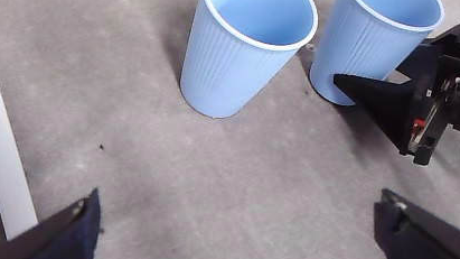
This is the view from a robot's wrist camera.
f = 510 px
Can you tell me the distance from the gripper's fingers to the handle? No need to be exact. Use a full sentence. Distance from the claw tips to the handle is estimated at 234 mm.
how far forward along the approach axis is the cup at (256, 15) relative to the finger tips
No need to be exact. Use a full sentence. The fingertips would draw level with the cup at (256, 15) after a forward move of 285 mm.
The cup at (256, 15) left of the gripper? no
